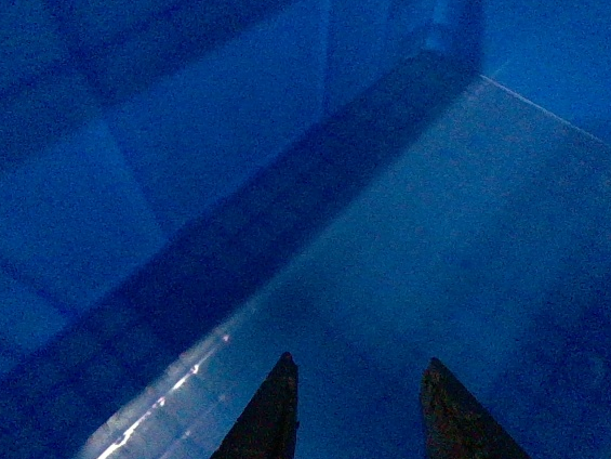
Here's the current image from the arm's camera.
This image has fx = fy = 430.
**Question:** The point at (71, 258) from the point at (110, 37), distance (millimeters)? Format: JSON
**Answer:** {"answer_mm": 101}

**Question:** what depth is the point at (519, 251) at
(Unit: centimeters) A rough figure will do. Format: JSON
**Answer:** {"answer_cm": 27}

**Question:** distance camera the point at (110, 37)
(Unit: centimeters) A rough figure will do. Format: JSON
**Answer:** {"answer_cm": 15}

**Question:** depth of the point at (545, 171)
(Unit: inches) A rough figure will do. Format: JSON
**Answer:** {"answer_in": 12}

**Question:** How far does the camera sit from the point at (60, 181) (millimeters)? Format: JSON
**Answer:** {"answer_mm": 169}

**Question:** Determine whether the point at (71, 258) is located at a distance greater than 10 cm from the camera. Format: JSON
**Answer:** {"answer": true}

